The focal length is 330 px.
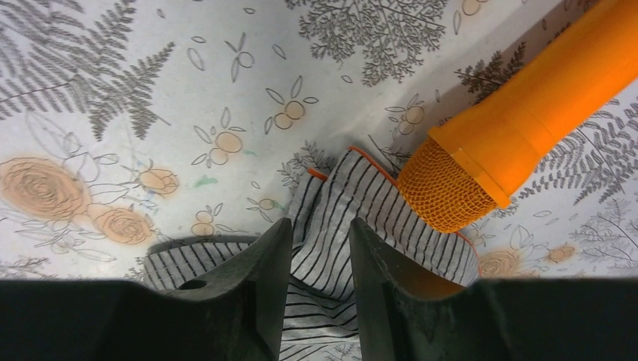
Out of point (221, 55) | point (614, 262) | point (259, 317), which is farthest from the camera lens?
point (614, 262)

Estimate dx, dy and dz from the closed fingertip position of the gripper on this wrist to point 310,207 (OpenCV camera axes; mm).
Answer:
(-5, -6, 19)

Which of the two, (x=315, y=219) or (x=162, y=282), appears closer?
(x=315, y=219)

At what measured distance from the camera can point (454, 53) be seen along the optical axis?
0.493 ft

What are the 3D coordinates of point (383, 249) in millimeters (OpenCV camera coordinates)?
(19, 20, 102)

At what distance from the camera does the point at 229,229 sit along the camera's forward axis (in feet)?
0.636

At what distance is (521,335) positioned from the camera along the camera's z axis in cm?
3.0

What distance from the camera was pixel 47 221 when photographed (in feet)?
0.574

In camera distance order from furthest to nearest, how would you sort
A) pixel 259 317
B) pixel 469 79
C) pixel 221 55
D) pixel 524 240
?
pixel 524 240, pixel 469 79, pixel 221 55, pixel 259 317

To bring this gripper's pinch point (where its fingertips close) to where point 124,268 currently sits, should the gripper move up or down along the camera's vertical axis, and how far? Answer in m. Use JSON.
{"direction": "down", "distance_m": 0.034}

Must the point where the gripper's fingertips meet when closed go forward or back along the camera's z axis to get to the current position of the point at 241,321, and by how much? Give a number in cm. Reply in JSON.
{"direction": "back", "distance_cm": 9.0}

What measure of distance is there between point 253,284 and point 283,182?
10.7 cm

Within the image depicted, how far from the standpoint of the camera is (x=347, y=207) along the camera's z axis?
0.524 ft

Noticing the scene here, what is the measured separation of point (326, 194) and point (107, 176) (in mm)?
111

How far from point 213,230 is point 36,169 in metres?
0.090

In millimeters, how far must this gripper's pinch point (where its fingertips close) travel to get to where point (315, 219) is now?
13

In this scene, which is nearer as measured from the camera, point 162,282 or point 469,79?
point 469,79

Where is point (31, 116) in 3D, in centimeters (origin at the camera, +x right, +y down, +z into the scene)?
(-12.9, -3.0, 14.3)

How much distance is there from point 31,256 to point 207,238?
10.1cm

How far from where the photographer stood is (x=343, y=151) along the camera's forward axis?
0.172 meters

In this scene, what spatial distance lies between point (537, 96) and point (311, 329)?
14.8 centimetres

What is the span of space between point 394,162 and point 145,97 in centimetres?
12.7

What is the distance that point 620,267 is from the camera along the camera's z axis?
0.269 metres

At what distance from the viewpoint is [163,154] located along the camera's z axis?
161 millimetres

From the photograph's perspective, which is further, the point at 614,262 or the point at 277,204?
the point at 614,262

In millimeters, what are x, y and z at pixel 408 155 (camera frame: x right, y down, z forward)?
(48, -16, 180)

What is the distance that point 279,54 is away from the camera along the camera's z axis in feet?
0.463
